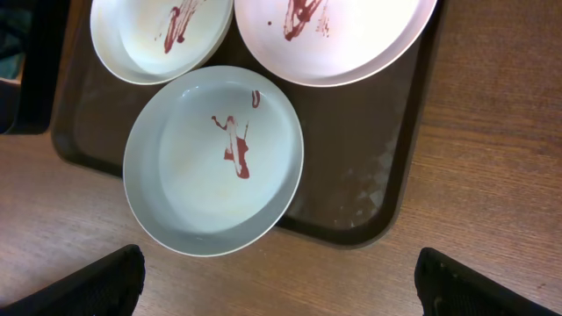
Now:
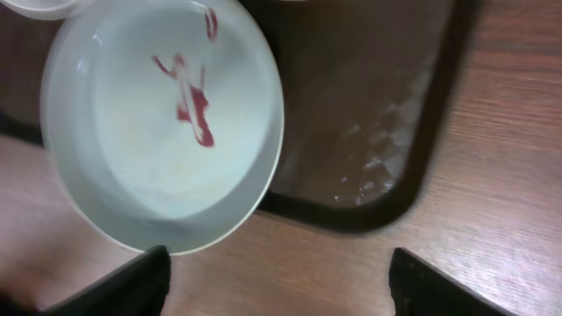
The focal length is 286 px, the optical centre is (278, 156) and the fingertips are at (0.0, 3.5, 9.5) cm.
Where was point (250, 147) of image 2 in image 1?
[276, 180]
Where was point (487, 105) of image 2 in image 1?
[434, 159]
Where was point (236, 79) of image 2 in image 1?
[270, 134]
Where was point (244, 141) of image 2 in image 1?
[272, 176]
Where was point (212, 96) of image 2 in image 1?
[251, 144]
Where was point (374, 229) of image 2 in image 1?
[363, 243]
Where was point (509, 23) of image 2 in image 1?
[441, 110]
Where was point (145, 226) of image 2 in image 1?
[185, 237]
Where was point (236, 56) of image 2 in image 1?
[271, 120]
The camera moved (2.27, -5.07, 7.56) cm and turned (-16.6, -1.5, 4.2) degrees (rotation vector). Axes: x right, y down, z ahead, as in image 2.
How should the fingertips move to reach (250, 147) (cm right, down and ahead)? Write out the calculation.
Match in image 1: (276, 180)
Lens distortion: small
Corrected for the turn = (276, 180) rotated by (16.6, 1.5, -4.2) degrees = (282, 96)
Parallax in y = 96 - 147 = -51 px
Pixels from centre = 96 - 156 = -60 px
Depth = (focal length * move down - pixels from centre * move ahead) / parallax = (286 * (-5.07) - (-60) * 7.56) / (-51) = (-1450.02 - (-453.6)) / (-51) = -996.42 / (-51) = 19.5 cm
Right of the camera = (x - centre x) * depth / focal length = (250 - 278) * 19.5 / 286 = -1.9 cm
Down from the camera = (y - centre y) * depth / focal length = (147 - 156) * 19.5 / 286 = -0.6 cm
Offset = (right, down, depth) - fingertips = (-1.9, -0.6, 19.5) - (0.0, 3.5, 9.5) = (-1.9, -4.1, 10.0) cm
If I closed now, would that point be between the fingertips? no
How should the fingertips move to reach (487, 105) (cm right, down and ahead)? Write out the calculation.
Match in image 1: (434, 159)
Lens distortion: small
Corrected for the turn = (434, 159) rotated by (16.6, 1.5, -4.2) degrees = (448, 61)
Parallax in y = 61 - 105 = -44 px
Pixels from centre = 61 - 156 = -95 px
Depth = (focal length * move down - pixels from centre * move ahead) / parallax = (286 * (-5.07) - (-95) * 7.56) / (-44) = (-1450.02 - (-718.2)) / (-44) = -731.82 / (-44) = 16.6 cm
Right of the camera: about 12.3 cm
Down from the camera: about -3.0 cm
Offset = (right, down, depth) - fingertips = (12.3, -3.0, 16.6) - (0.0, 3.5, 9.5) = (12.3, -6.5, 7.1) cm
If I closed now, would that point be between the fingertips? no
